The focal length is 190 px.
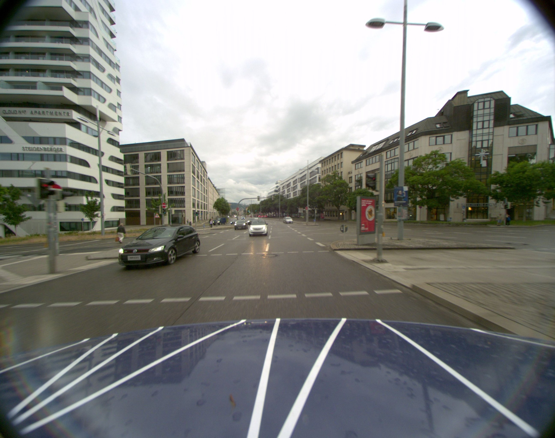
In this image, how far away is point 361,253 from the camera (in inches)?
337

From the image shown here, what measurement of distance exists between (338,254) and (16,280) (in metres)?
11.0

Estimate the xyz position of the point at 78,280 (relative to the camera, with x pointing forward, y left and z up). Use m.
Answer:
(5.91, 6.07, -1.81)

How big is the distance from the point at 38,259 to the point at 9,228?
53743mm

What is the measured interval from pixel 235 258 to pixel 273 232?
1442cm

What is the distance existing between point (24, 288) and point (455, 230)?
29870 mm

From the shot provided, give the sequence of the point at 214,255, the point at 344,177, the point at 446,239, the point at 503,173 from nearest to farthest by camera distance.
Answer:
1. the point at 214,255
2. the point at 446,239
3. the point at 503,173
4. the point at 344,177

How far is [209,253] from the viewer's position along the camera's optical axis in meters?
10.0

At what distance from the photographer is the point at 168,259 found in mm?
7025

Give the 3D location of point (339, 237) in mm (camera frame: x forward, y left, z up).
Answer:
(14663, -4600, -1265)

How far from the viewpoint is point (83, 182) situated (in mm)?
39017

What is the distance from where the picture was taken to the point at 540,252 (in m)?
8.63

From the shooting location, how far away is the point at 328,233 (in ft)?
59.5

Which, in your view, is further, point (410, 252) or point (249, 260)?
point (410, 252)

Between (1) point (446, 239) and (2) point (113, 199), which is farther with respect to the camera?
(2) point (113, 199)

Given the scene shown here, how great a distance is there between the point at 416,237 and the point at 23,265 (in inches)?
883

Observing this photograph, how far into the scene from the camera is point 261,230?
702 inches

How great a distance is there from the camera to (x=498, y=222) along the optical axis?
27248 millimetres

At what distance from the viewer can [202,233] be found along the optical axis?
73.4 ft

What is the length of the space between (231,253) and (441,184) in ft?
120

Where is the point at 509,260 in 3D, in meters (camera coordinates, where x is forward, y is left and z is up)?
(6.95, -8.23, -1.40)

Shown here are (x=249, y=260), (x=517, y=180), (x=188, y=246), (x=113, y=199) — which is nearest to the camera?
(x=249, y=260)
